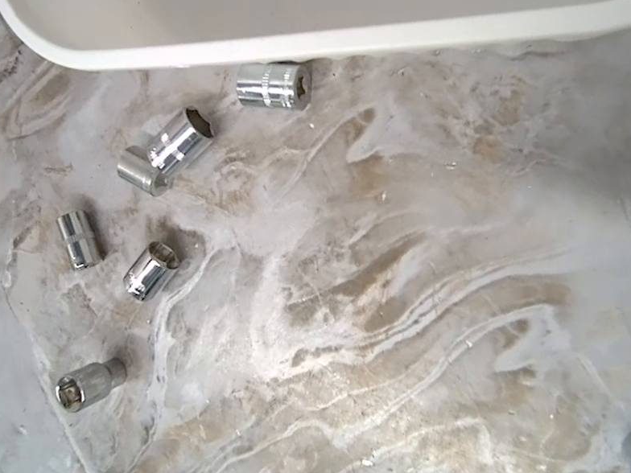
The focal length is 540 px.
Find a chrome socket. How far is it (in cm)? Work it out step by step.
Position in the image: (156, 264)
Endpoints: (131, 296), (170, 248)
Span in pixels = √((170 - 131)² + (296 - 248)²) = 62 px
Actual span ≈ 2.6 cm
Distance = focal length · actual span / span in pixels = 540 · 2.6 / 62 = 22.6 cm
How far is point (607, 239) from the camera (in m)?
0.186
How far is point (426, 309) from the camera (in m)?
0.210
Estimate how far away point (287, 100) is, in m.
0.207
